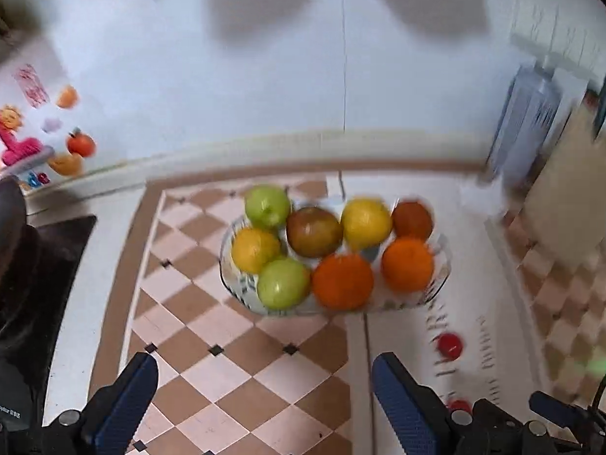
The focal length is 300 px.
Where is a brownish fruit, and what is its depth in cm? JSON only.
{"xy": [313, 228], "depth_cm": 31.8}
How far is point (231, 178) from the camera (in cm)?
47.0
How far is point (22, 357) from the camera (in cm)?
34.7
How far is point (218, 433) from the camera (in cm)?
27.7
